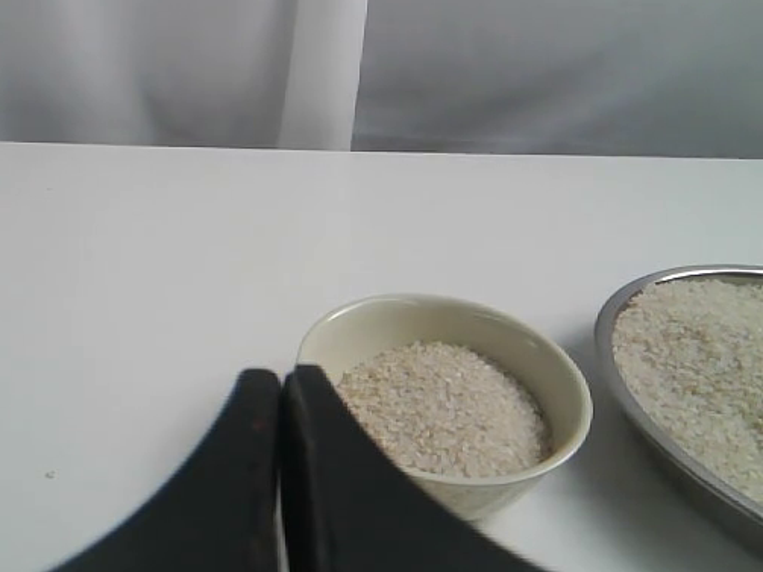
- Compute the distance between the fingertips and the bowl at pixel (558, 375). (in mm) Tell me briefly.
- 261 millimetres, roughly.
